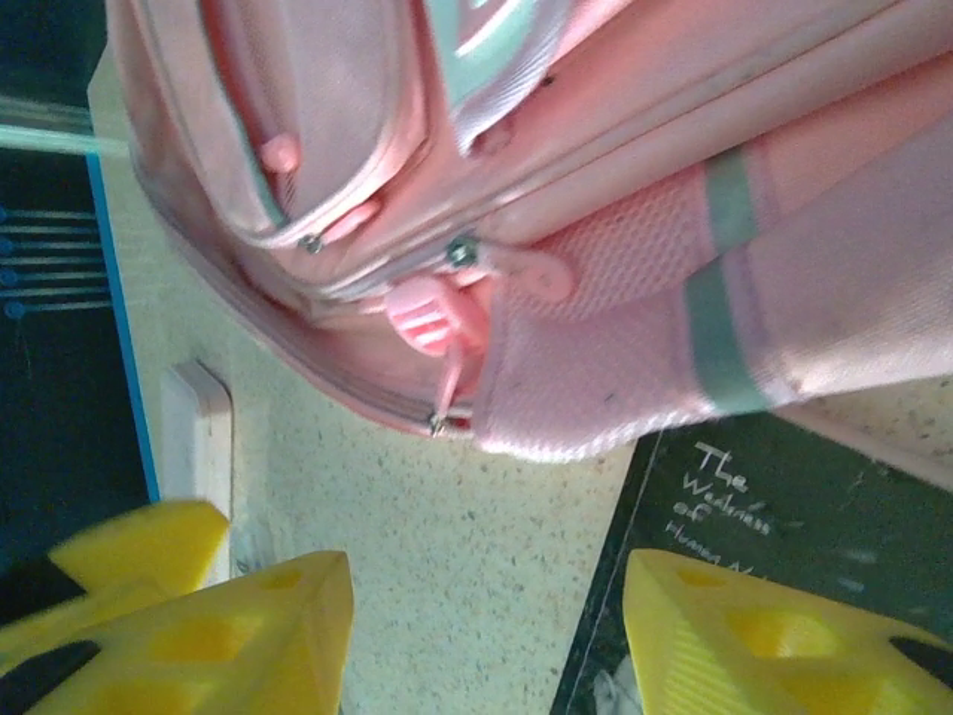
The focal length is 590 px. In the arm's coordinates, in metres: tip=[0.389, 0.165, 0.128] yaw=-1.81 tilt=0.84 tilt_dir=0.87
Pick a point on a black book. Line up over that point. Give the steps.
Black book: pixel (834, 514)
Where the gripper would land: (739, 452)
Error right in the image ≈ 0.025 m
Error up in the image ≈ -0.013 m
Image right, in the arm's axes = (cos(yaw), sin(yaw)) = (cos(-1.81), sin(-1.81)) = (-0.237, -0.972)
Image up, in the arm's axes = (-sin(yaw), cos(yaw)) = (0.972, -0.237)
Move = error right * image right + error up * image up = 0.025 * (-0.237, -0.972) + (-0.013) * (0.972, -0.237) = (-0.019, -0.021) m
Goal = tip + move = (0.389, 0.165) + (-0.019, -0.021) = (0.370, 0.144) m
Length of the move = sqrt((-0.019)^2 + (-0.021)^2) = 0.028 m
Lined up to begin with (within 0.02 m)? 0.028 >= 0.02, so no
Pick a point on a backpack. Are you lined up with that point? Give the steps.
Backpack: pixel (594, 148)
Where the gripper would land: (739, 452)
Error right in the image ≈ -0.020 m
Error up in the image ≈ 0.078 m
Image right, in the arm's axes = (cos(yaw), sin(yaw)) = (cos(-1.81), sin(-1.81)) = (-0.237, -0.972)
Image up, in the arm's axes = (-sin(yaw), cos(yaw)) = (0.972, -0.237)
Move = error right * image right + error up * image up = -0.020 * (-0.237, -0.972) + 0.078 * (0.972, -0.237) = (0.081, 0.001) m
Goal = tip + move = (0.389, 0.165) + (0.081, 0.001) = (0.470, 0.166) m
Length of the move = sqrt(0.081^2 + 0.001^2) = 0.081 m
Lined up (within 0.02 m)? 0.081 >= 0.02, so no
